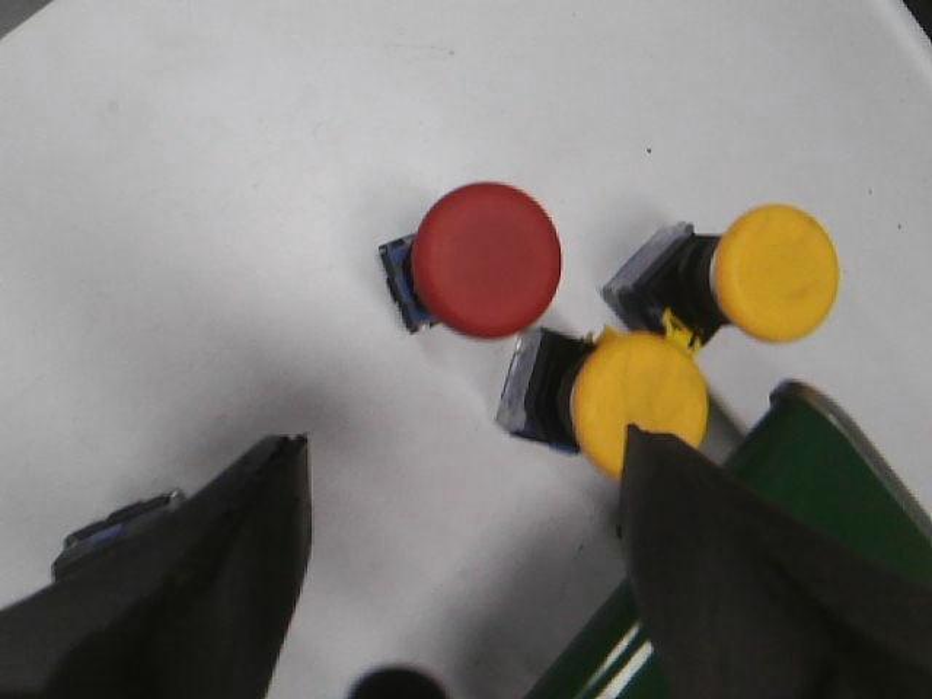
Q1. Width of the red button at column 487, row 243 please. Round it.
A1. 4 cm.

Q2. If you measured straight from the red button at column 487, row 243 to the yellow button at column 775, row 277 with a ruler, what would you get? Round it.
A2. 9 cm.

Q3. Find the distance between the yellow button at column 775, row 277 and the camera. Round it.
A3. 20 cm.

